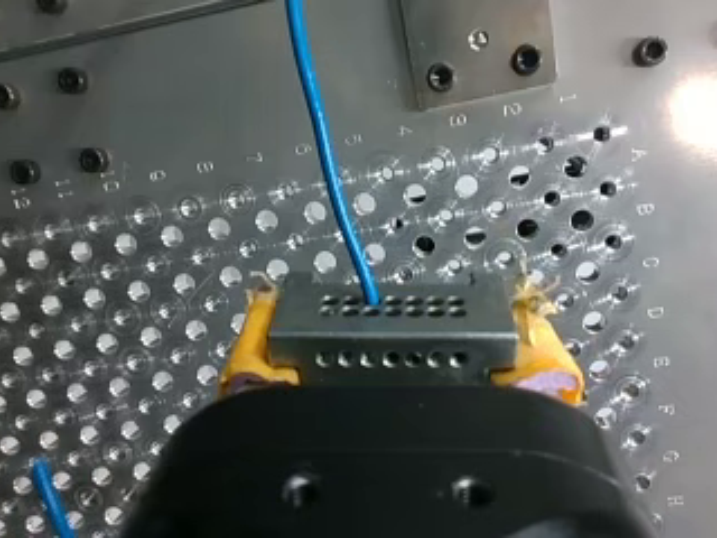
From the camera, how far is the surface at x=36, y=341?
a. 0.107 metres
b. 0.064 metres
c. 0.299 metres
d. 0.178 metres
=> c
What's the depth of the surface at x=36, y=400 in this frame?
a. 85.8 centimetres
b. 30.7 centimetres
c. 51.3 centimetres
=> b
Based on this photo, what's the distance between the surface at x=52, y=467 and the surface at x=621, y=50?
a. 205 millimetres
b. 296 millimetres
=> b
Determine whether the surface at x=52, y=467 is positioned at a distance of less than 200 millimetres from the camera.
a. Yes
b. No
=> b
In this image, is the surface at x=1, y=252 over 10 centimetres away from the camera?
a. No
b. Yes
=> b
